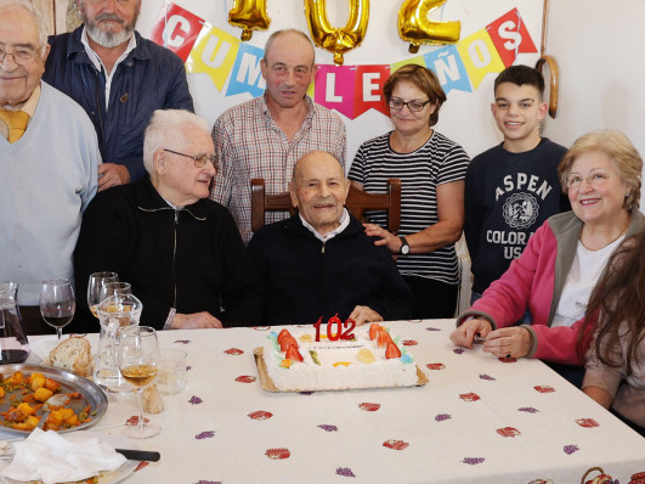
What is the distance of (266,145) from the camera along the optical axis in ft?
10.6

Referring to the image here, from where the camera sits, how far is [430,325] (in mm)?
2272

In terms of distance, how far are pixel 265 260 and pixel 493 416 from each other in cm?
135

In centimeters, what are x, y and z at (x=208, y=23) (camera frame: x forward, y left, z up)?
(384, 58, 111)

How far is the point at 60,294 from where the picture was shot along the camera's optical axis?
74.3 inches

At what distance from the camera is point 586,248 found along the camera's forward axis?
2262 mm

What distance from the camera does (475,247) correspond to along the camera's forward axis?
10.7 feet

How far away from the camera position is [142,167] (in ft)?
10.0

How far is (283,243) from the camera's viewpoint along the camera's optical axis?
2.79 metres

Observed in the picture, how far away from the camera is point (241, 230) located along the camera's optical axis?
3.30 meters

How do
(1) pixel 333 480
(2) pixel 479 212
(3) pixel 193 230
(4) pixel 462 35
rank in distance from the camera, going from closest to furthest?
(1) pixel 333 480
(3) pixel 193 230
(2) pixel 479 212
(4) pixel 462 35

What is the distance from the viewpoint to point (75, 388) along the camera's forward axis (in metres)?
1.70

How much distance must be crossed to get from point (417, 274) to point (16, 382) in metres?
1.92

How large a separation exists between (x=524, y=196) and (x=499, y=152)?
23 cm

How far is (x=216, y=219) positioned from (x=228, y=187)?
56cm

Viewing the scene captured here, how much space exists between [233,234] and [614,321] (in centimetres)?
135

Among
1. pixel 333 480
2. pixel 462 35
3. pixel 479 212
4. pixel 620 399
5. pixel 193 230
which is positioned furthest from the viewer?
pixel 462 35

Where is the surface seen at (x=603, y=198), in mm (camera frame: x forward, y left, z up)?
(2187, -827, 127)

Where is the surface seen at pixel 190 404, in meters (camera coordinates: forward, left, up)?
(1.66, 0.29, -0.35)

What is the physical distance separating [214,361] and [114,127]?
149 centimetres

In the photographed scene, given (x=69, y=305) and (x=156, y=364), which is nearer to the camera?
(x=156, y=364)

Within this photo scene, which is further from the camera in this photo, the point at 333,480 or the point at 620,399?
the point at 620,399
